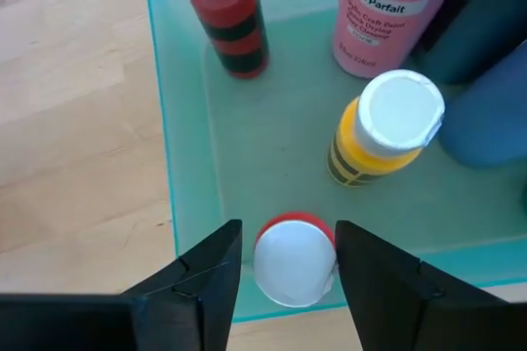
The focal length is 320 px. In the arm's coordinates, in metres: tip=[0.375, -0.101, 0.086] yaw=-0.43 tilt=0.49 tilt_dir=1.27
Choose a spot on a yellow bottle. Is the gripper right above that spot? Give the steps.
Yellow bottle: at (390, 121)
Where the gripper would land: (287, 233)
Error right in the image ≈ 0.034 m
Error up in the image ≈ 0.036 m
Image right, in the arm's axes = (cos(yaw), sin(yaw)) = (cos(-0.43), sin(-0.43)) = (0.909, -0.417)
Image up, in the arm's axes = (-sin(yaw), cos(yaw)) = (0.417, 0.909)
Move = error right × image right + error up × image up = 0.034 × (0.909, -0.417) + 0.036 × (0.417, 0.909) = (0.046, 0.019) m
Target = tip + move = (0.375, -0.101) + (0.046, 0.019) = (0.421, -0.082) m
Distance to move = √(0.046² + 0.019²) = 0.050 m
Lined up (within 0.02 m)? 0.050 ≥ 0.02, so no
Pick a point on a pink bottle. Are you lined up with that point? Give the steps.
Pink bottle: at (380, 24)
Where the gripper would land: (287, 233)
Error right in the image ≈ 0.044 m
Error up in the image ≈ 0.095 m
Image right, in the arm's axes = (cos(yaw), sin(yaw)) = (cos(-0.43), sin(-0.43)) = (0.909, -0.417)
Image up, in the arm's axes = (-sin(yaw), cos(yaw)) = (0.417, 0.909)
Move = error right × image right + error up × image up = 0.044 × (0.909, -0.417) + 0.095 × (0.417, 0.909) = (0.080, 0.068) m
Target = tip + move = (0.375, -0.101) + (0.080, 0.068) = (0.455, -0.033) m
Distance to move = √(0.080² + 0.068²) = 0.105 m
Lined up (within 0.02 m)? 0.105 ≥ 0.02, so no
